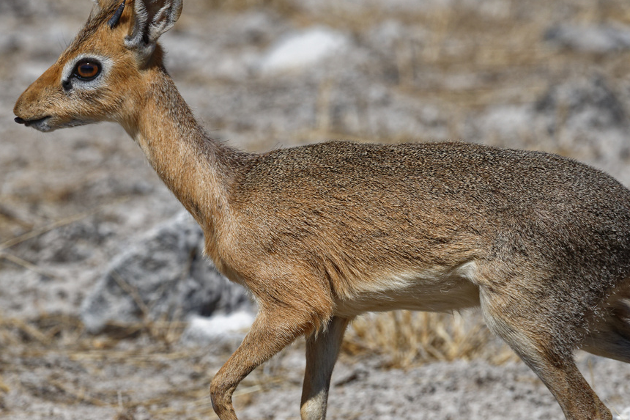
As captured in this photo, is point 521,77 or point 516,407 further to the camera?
point 521,77

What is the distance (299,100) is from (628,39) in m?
3.94

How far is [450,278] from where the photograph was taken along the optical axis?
828 cm

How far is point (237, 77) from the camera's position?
70.4 ft

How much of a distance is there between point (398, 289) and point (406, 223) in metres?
0.23

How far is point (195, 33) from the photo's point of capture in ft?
74.6

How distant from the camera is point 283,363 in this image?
12.9m

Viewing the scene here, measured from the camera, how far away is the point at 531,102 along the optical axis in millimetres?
19496

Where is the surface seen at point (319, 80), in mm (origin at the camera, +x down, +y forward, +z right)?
(-1093, 20744, 34)

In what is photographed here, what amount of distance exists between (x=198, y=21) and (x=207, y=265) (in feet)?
33.2

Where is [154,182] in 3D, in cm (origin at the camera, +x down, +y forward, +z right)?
(-19, 1717, -112)

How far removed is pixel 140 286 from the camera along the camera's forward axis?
13.5 m

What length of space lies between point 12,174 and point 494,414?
756 cm

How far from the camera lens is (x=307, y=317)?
841 cm

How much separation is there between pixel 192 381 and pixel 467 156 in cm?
412

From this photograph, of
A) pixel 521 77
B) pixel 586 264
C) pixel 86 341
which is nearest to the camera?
pixel 586 264

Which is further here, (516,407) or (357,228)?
(516,407)

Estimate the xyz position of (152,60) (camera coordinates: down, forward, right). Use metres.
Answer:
(-0.56, 9.29, -0.62)

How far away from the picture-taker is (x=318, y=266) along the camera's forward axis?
8.60m

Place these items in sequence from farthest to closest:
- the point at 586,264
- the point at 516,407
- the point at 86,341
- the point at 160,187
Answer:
the point at 160,187 > the point at 86,341 > the point at 516,407 > the point at 586,264

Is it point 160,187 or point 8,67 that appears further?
point 8,67

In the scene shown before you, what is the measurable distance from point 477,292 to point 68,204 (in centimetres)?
869

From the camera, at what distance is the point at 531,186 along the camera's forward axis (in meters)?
8.26
